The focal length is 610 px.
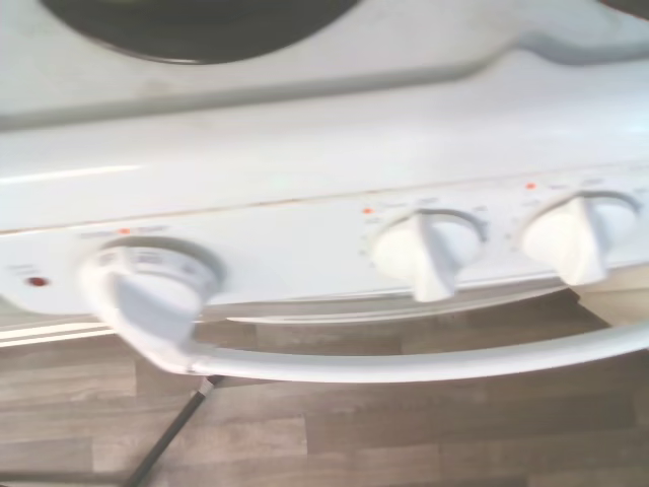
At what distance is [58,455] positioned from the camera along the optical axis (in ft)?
3.79

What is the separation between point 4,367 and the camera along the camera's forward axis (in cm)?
117.8

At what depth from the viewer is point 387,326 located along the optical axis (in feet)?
3.83

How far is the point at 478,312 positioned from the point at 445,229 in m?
0.94

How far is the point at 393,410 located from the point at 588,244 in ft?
3.08

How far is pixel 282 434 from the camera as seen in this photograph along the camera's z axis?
3.754 ft

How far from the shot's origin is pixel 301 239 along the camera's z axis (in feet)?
0.92

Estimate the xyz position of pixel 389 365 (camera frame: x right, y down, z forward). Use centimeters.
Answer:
(3.4, 7.1, 36.6)

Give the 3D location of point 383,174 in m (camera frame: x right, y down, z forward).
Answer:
(0.020, -0.029, 0.244)

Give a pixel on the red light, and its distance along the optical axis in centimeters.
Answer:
(37, 282), 29.7 centimeters

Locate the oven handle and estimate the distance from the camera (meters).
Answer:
[406, 359], 0.370 meters

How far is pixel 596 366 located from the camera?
45.29 inches

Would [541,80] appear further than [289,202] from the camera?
No

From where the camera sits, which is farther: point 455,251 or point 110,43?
point 455,251

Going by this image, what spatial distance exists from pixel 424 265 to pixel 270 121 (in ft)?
0.29

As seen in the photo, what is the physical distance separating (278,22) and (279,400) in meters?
0.99

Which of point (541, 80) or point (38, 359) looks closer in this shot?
point (541, 80)

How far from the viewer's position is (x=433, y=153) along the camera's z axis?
0.24m

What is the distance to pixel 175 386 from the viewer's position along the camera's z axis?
1166 millimetres
